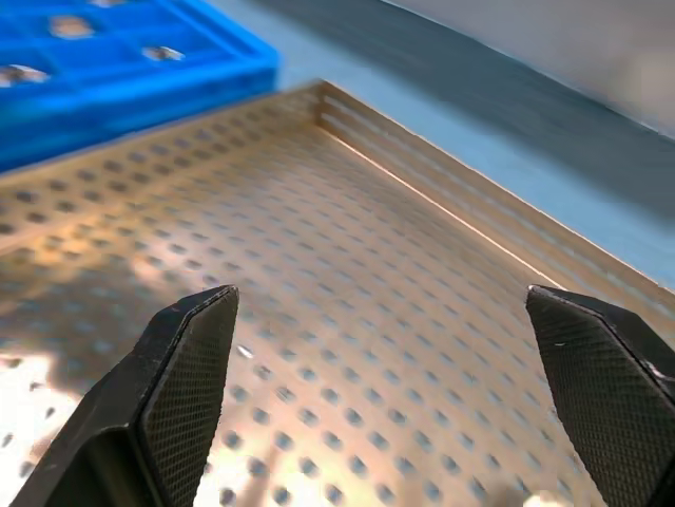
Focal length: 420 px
Let me know the depth of point <309, 344>. [mm] Answer in a sentence.
It's about 208 mm away.
What's the length of the vector from point <469, 251> to point <637, 409>, in mm? Tell me briefly.
Best guess: 218 mm.
how far the blue tray at <138, 63> from point <58, 245>
[mm] Tell me briefly.
Estimated: 150 mm.
Which is nearest the camera out of the blue tray at <138, 63> and point <637, 409>? Tell me briefly.
Point <637, 409>.
